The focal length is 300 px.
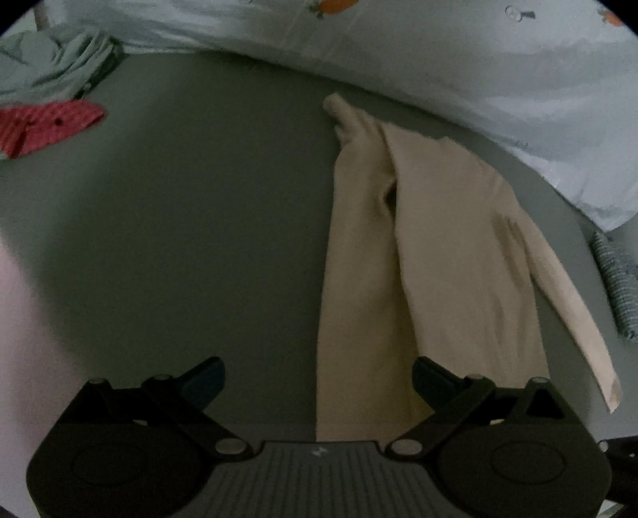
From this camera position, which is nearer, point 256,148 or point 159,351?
point 159,351

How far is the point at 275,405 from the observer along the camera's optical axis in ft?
0.653

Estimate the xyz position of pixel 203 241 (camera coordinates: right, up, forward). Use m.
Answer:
(-0.102, 0.027, 0.242)

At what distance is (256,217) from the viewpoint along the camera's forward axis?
268 mm

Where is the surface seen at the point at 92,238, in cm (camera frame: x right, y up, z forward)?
(-20.9, 3.2, 21.0)

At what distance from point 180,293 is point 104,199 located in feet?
0.447

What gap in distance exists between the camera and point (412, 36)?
316 mm

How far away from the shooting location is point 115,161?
25.1 cm

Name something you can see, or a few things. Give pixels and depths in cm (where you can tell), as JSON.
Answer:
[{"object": "cream cloth", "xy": [439, 247]}, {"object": "red cloth", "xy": [44, 124]}, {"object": "white blanket", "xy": [479, 68], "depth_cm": 34.1}]

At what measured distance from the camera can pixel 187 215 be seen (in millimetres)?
248

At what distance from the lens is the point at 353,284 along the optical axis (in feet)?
0.811

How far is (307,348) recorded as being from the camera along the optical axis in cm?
22.7

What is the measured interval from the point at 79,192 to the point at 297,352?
0.900 ft

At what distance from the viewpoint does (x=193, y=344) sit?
0.202 meters

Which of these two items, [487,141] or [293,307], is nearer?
[293,307]

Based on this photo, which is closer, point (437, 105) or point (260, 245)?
point (260, 245)

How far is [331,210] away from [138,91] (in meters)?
0.343

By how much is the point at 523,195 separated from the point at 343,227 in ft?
1.363
